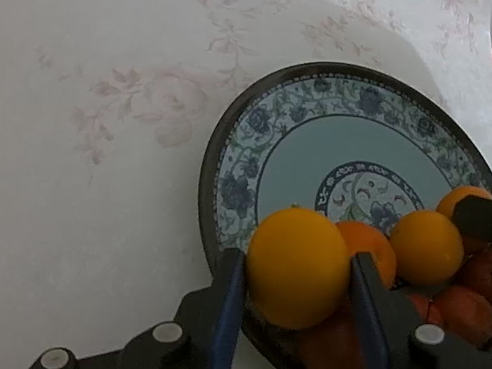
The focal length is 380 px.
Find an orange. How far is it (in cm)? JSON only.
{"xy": [298, 256], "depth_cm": 11.0}
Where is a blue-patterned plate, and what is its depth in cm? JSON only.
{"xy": [343, 141], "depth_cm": 20.1}
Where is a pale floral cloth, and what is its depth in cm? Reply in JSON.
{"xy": [53, 65], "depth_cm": 16.0}
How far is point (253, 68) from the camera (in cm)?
21.0
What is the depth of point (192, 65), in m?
0.195
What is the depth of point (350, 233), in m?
0.144
